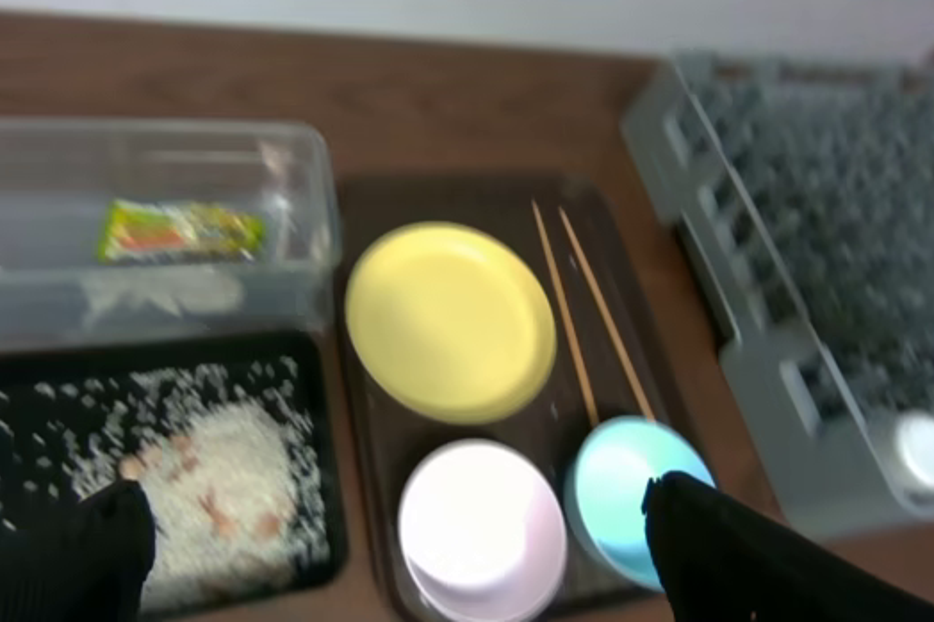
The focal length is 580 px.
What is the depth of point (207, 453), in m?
0.426
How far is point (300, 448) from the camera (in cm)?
44.1
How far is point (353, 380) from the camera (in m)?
0.473
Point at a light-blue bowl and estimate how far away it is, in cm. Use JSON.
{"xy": [633, 450], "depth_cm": 47.8}
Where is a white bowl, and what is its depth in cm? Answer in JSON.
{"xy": [483, 539], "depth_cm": 42.4}
